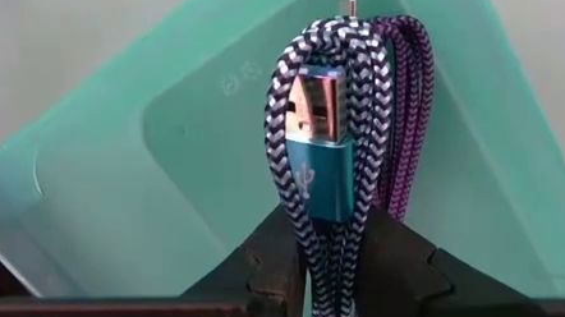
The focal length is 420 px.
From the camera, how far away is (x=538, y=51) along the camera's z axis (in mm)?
131

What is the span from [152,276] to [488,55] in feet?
0.55

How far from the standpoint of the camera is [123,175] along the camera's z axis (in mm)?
174

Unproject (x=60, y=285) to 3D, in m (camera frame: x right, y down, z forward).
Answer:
(-0.108, 0.062, 0.204)

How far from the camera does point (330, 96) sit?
0.08 m

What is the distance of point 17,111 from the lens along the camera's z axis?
0.553 feet

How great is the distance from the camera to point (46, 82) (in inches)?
6.34

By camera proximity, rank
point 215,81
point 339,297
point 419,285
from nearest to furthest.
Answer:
1. point 419,285
2. point 339,297
3. point 215,81

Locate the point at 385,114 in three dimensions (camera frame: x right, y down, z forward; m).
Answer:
(0.020, -0.009, 0.080)

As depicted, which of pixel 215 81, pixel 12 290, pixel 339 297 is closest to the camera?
pixel 339 297

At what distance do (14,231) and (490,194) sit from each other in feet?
0.67

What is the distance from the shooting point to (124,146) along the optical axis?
0.17 metres

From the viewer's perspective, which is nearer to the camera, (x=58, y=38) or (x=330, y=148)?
(x=330, y=148)

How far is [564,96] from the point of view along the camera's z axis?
0.14 m

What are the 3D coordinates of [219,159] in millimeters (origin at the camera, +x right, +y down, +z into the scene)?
(-25, 0, 164)

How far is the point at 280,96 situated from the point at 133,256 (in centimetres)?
14.4

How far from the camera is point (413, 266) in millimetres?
68

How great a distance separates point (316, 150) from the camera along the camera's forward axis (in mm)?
81

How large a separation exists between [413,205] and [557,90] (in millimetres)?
63

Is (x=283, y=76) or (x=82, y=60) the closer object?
(x=283, y=76)

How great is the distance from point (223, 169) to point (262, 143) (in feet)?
0.07

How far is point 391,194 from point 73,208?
0.454 feet

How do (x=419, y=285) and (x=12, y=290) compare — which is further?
(x=12, y=290)
